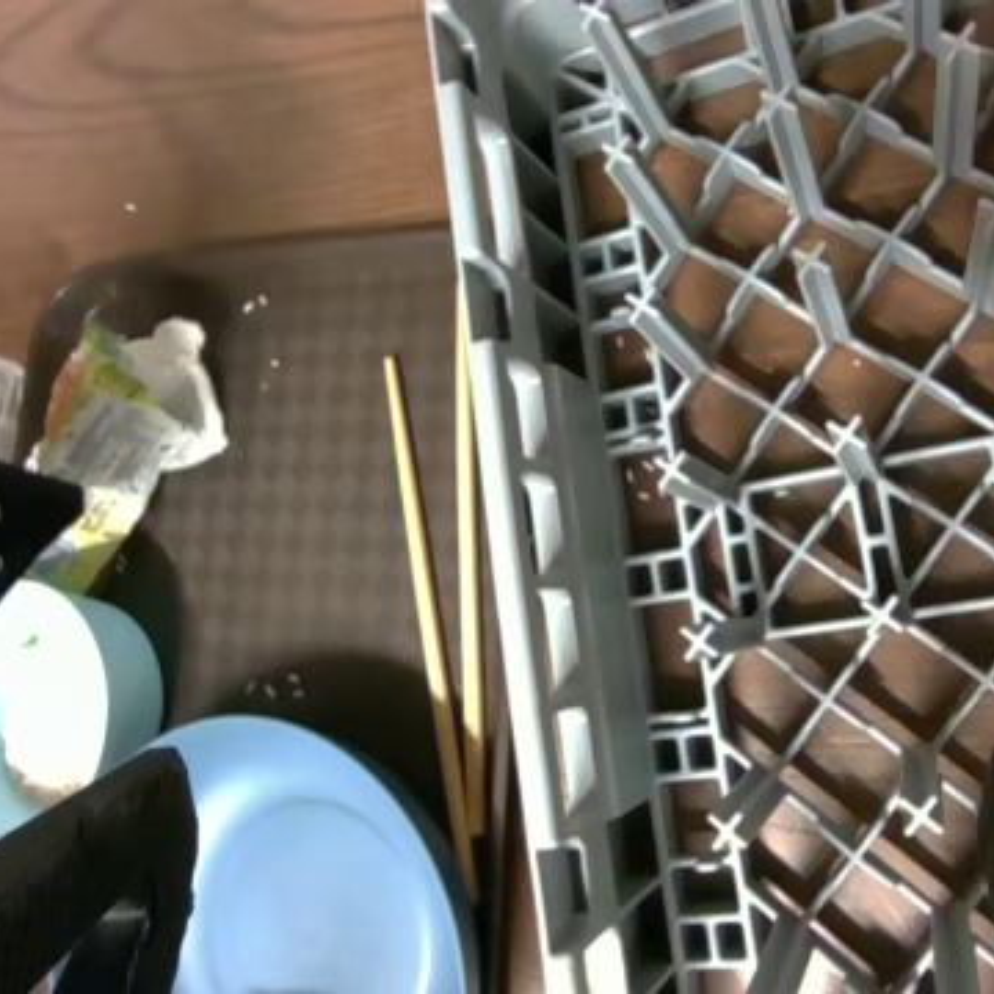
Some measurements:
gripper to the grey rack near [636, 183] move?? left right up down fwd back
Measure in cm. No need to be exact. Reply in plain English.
1 cm right, 4 cm up and 25 cm forward in the hand's frame.

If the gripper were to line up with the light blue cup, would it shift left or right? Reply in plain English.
The answer is left.

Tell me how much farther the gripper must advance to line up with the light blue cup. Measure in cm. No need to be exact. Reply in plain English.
29 cm or so.

